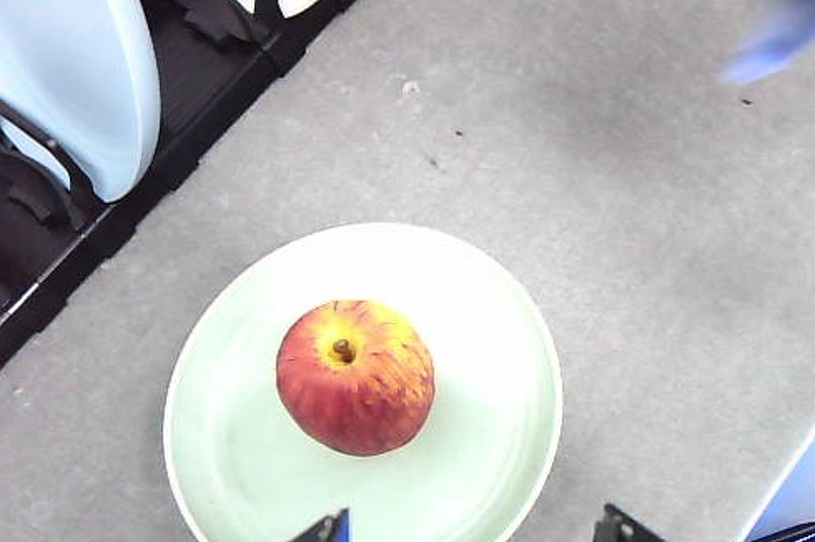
Query: Could you tell me the width of the red apple? (in centimetres)
Result: 6.8 cm
Query: How far is the red apple from me, looking through this camera? (in centimetres)
Result: 30.3 cm
Query: The light blue plate at (x=54, y=72) and the green plate at (x=463, y=496): which one is nearer to the camera?
Result: the green plate
